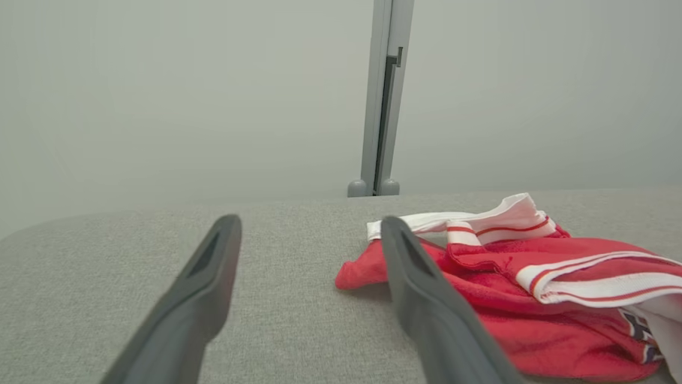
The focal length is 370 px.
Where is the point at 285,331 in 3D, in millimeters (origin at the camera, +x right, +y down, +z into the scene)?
(-40, 101, 261)

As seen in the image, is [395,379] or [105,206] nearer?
[395,379]

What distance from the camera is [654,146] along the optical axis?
0.819 metres

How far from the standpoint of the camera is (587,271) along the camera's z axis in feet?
0.793

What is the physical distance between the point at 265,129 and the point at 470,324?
2.187 feet

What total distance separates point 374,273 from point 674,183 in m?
0.976

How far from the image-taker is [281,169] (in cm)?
74.1

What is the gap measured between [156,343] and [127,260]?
322 mm

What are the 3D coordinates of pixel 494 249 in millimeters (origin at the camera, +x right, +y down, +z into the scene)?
(119, 45, 291)

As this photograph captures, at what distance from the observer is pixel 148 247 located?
354 mm

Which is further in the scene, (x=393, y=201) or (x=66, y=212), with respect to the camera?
(x=66, y=212)

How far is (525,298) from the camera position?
23.0 centimetres

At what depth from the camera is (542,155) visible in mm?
799

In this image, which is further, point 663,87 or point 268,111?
point 663,87

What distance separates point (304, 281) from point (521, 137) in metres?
0.640

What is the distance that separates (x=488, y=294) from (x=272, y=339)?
0.148 m

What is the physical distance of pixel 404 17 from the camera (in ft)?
2.099

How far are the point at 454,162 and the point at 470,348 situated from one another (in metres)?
0.754

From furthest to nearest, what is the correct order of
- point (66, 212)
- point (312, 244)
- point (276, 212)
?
1. point (66, 212)
2. point (276, 212)
3. point (312, 244)

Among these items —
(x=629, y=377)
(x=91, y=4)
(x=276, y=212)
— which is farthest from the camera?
(x=91, y=4)

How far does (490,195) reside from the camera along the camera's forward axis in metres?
0.477

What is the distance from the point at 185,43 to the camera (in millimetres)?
611

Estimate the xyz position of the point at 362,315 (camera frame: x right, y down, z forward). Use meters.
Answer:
(0.016, 0.094, 0.277)
